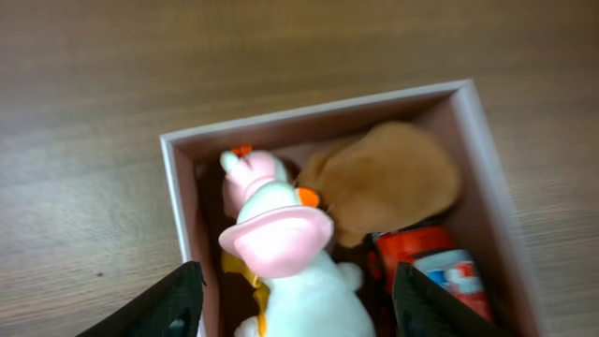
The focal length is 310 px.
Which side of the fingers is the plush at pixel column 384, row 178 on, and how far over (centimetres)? 5.2 centimeters right
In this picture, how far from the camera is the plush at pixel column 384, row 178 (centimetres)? 18.6 centimeters
